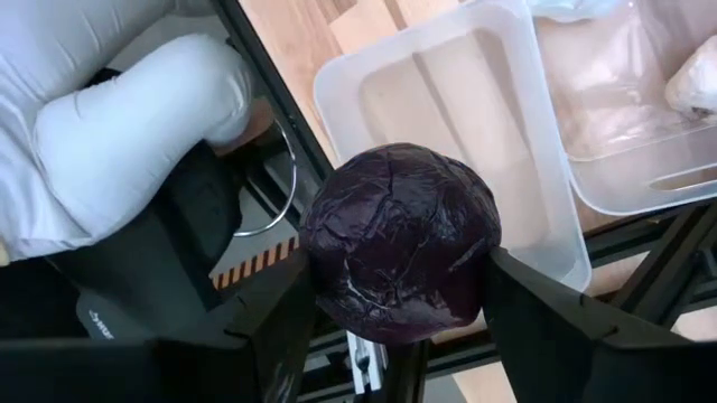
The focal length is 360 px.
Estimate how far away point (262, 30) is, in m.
0.285
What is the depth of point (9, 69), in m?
0.575
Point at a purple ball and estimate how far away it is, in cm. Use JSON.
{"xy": [402, 240], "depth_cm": 9.2}
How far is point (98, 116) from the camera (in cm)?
57.4
